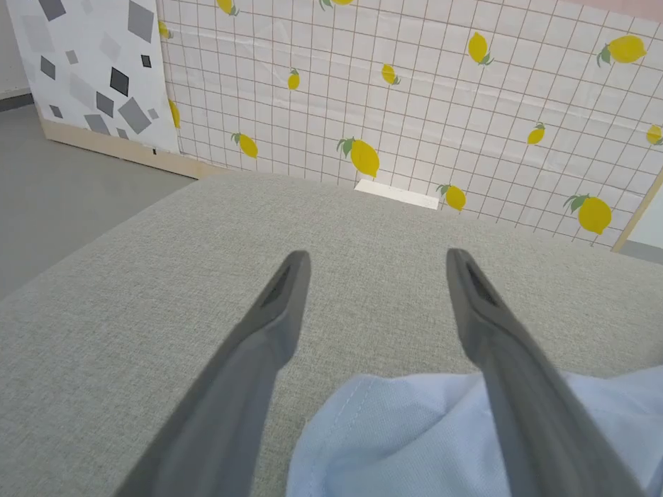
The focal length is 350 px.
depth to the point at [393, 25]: 27 in
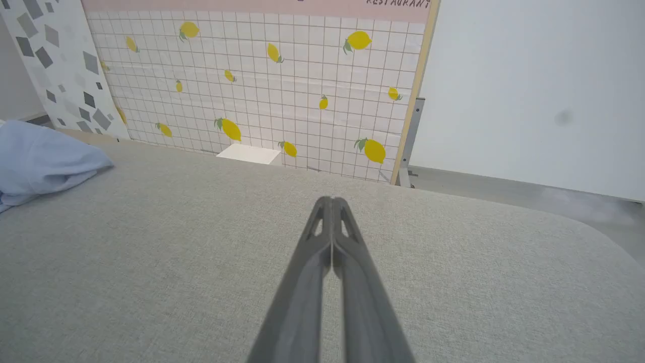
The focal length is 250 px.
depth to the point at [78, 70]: 40 in
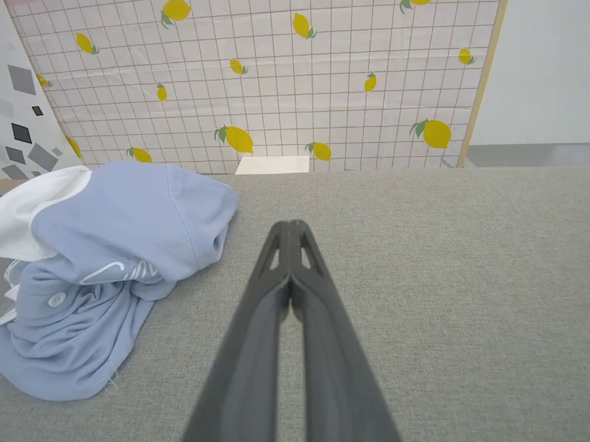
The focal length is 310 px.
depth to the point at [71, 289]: 9 in
